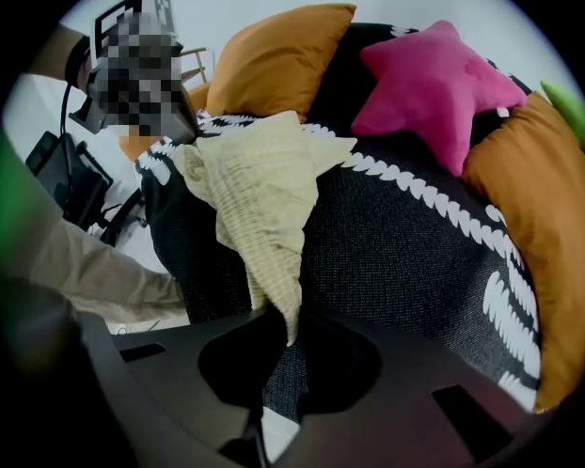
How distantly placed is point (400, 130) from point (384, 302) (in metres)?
0.314

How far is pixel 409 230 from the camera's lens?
11.6cm

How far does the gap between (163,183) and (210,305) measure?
28.3 centimetres

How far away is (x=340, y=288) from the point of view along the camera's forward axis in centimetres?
10.5

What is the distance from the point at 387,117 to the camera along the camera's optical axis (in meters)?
0.195

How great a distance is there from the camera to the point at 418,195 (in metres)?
0.134

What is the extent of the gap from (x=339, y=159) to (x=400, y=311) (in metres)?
0.190

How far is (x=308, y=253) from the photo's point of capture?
0.408 feet

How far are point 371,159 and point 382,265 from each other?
0.527ft

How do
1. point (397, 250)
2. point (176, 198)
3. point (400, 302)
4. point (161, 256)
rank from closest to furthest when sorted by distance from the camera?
point (400, 302)
point (397, 250)
point (161, 256)
point (176, 198)

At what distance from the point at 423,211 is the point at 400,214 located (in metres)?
0.032

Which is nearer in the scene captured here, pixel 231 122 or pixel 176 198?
pixel 176 198

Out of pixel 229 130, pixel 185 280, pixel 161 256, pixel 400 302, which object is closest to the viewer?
pixel 400 302

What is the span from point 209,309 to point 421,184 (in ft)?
0.925

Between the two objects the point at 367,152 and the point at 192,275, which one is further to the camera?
the point at 367,152

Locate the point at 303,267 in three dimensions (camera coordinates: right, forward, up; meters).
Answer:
(0.009, 0.119, -0.028)

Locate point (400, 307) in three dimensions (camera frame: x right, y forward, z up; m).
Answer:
(0.083, 0.087, -0.057)

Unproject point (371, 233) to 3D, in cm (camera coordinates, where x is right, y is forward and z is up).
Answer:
(7.3, 12.3, 0.1)

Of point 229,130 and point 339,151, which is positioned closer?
point 339,151

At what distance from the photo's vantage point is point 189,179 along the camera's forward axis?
5.38 inches

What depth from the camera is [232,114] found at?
14.13 inches

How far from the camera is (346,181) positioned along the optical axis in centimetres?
16.2

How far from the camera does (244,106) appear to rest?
0.985ft
